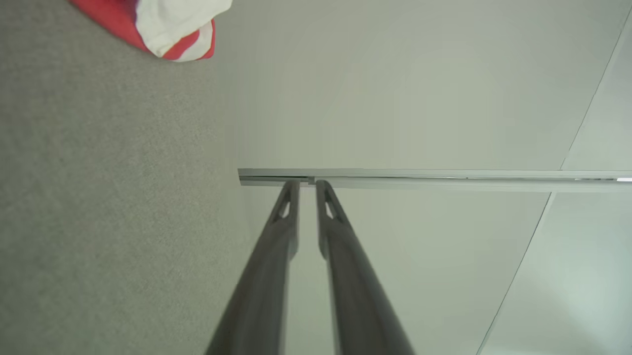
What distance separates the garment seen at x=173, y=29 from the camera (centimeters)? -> Around 17.4cm
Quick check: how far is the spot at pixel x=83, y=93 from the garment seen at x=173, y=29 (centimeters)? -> Around 7.9cm
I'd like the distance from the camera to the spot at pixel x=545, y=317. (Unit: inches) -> Around 34.9in
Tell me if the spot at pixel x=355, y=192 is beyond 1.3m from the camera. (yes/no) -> No
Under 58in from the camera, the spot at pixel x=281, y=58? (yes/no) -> Yes
